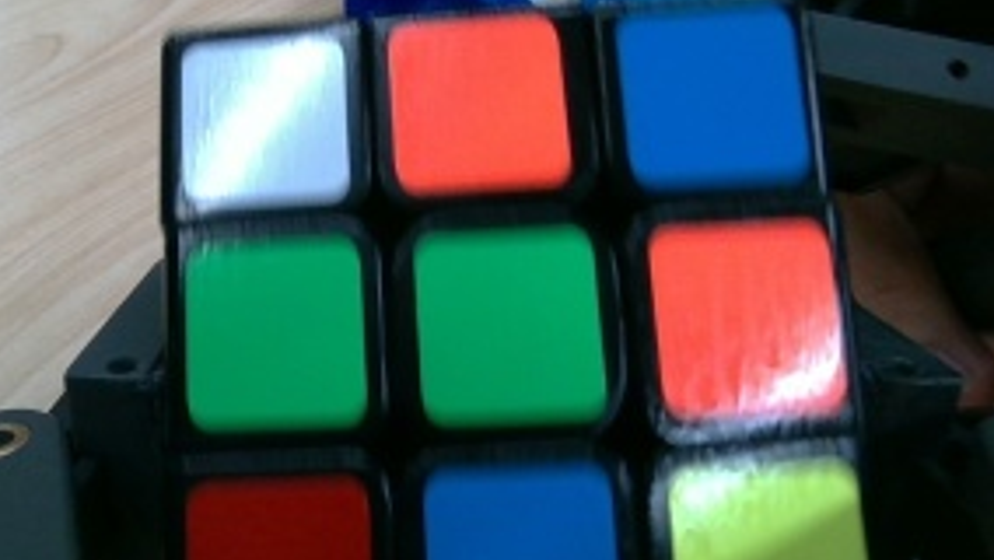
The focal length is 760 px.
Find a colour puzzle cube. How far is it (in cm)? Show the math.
Location: (512, 390)
Endpoints: (169, 358), (847, 338)
Size in the image = √((847 − 169)² + (358 − 338)²) = 678 px
Real size ≈ 5.9 cm
Depth = focal length × real size / size in the image = 760 × 5.9 / 678 = 6.6 cm
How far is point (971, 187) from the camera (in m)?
0.143
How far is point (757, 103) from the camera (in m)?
0.068
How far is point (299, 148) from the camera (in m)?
0.071
